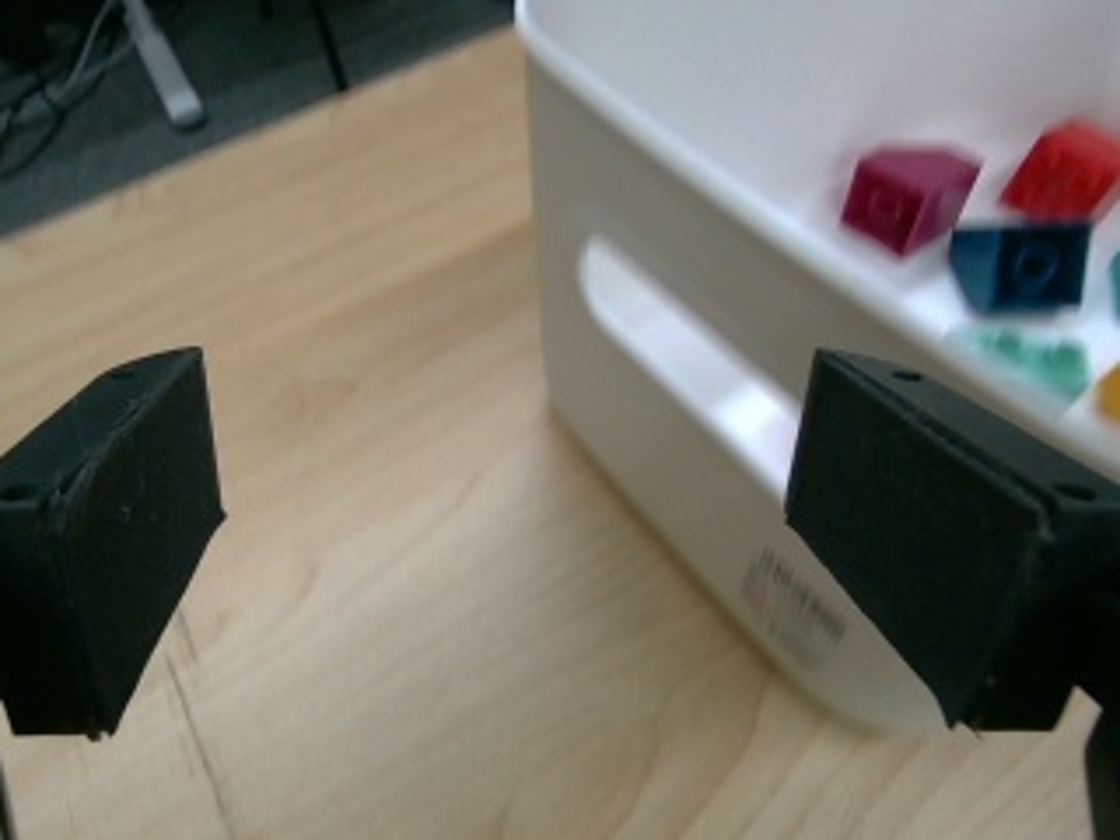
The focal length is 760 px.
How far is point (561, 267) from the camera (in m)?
0.20
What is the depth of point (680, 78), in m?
0.22
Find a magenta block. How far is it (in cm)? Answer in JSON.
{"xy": [915, 180], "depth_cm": 27.7}
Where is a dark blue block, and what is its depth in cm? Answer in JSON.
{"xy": [1016, 264], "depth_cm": 26.3}
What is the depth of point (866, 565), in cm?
8.8
